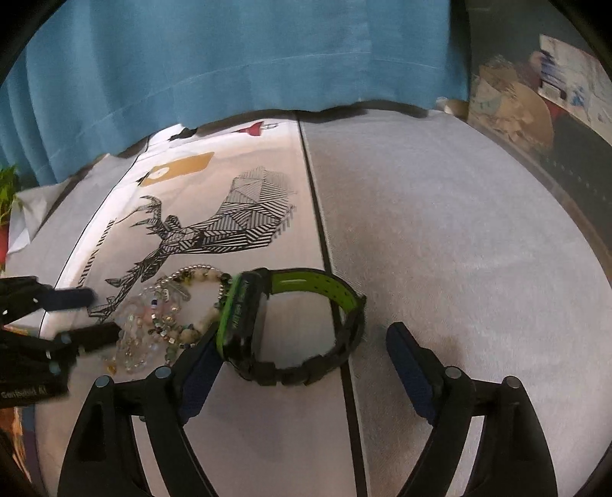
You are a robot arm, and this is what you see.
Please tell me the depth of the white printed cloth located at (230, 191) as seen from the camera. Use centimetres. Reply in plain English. From the lens, the white printed cloth located at (230, 191) is about 21.9 centimetres away.
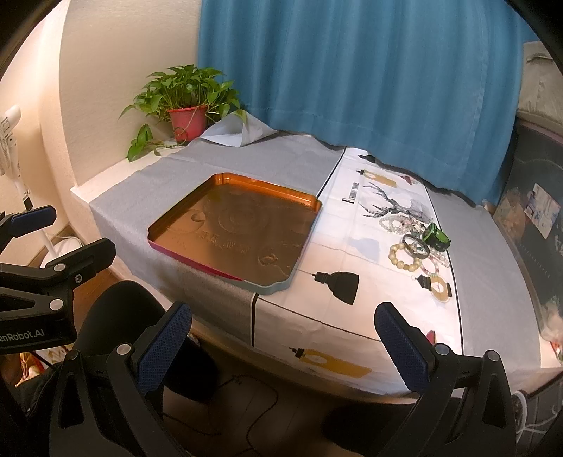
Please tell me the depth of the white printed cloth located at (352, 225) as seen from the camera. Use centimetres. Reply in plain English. From the lens, the white printed cloth located at (352, 225) is about 40.0 centimetres away.
